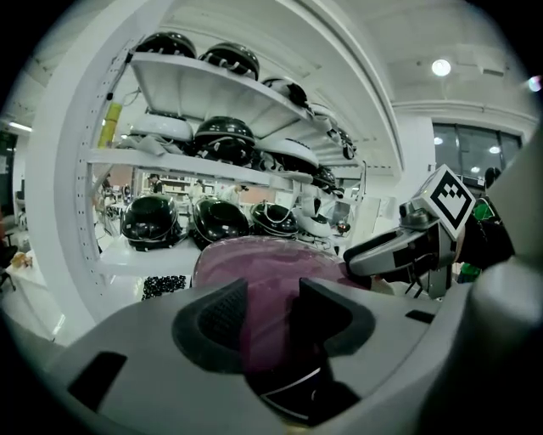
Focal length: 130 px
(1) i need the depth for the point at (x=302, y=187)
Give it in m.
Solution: I'd estimate 0.686 metres.
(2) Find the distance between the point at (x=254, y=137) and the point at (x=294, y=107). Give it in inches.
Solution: They're about 23.3 inches apart.
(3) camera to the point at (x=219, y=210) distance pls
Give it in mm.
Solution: 648 millimetres or so.
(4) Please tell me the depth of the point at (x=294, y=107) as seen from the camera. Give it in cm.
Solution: Looks like 55.2 centimetres.
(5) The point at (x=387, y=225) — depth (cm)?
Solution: I'd say 297.8 centimetres.
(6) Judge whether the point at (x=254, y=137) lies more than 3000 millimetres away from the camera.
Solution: No
